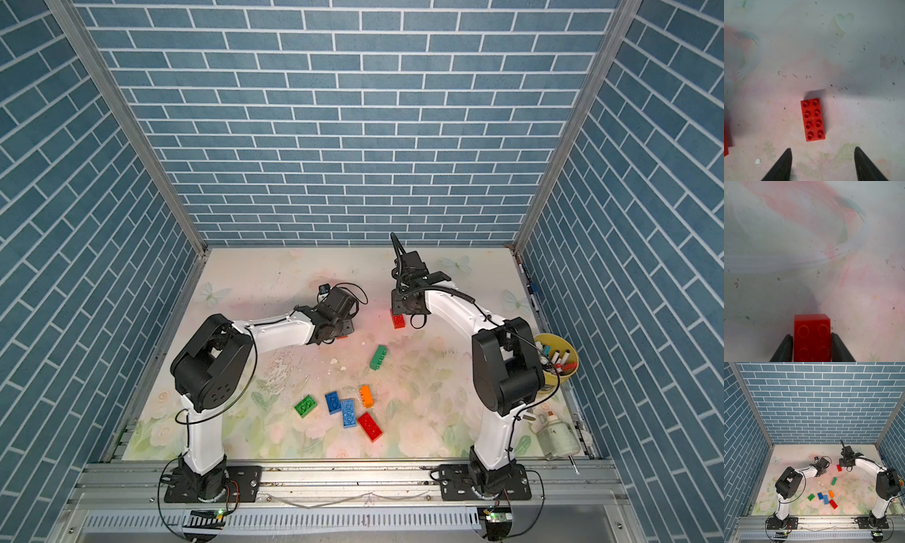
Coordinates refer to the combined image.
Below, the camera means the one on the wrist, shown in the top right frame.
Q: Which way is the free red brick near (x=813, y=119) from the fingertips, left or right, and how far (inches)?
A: 0.5 inches to the left
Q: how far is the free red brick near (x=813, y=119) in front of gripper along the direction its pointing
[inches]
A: 2.7 inches
